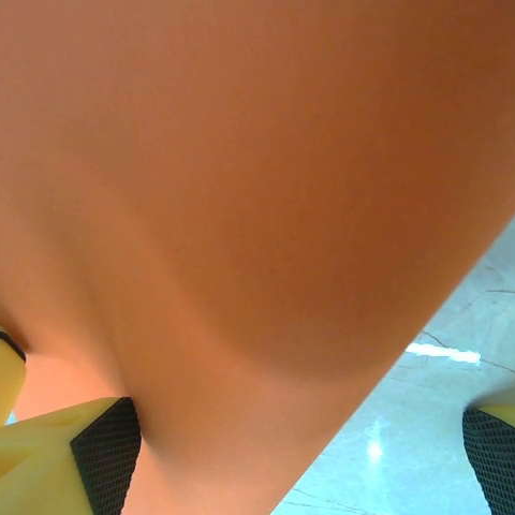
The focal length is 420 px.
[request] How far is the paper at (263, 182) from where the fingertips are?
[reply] 56 millimetres.
